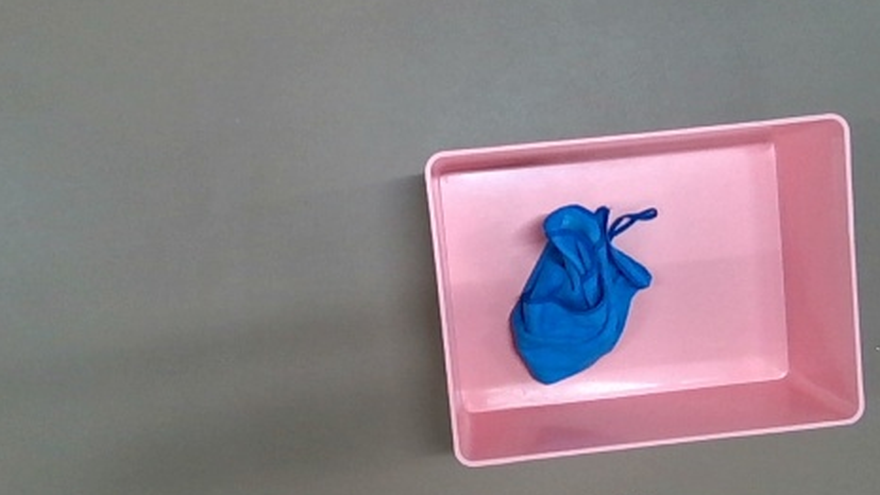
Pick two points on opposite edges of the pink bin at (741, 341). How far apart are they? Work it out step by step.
Physical span: about 33.2 cm
Opposite edges: (441, 310), (854, 270)
Span in pixels = sqrt((854 - 441)^2 + (310 - 270)^2) = 415 px
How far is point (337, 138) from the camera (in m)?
0.63
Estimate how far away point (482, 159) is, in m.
0.59
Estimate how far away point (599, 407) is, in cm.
63.7
